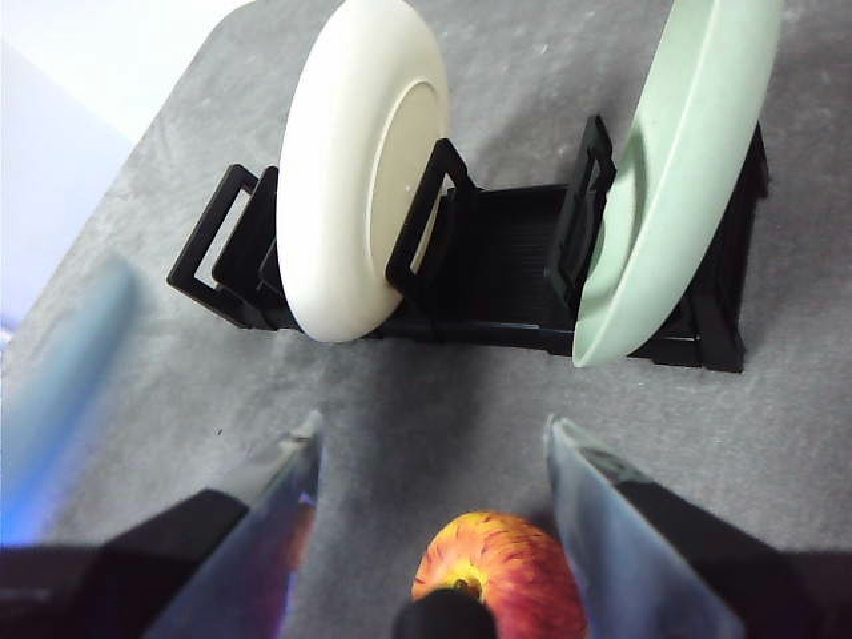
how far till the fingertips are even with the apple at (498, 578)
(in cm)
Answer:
Roughly 7.2 centimeters.
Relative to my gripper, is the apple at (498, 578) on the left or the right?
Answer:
My answer: right.
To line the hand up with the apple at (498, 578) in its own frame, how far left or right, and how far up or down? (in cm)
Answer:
It's 2.5 centimeters to the right and 11.2 centimeters down.
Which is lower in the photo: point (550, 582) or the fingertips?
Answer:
Point (550, 582) is lower in the photo.
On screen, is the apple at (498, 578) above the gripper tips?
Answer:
No.
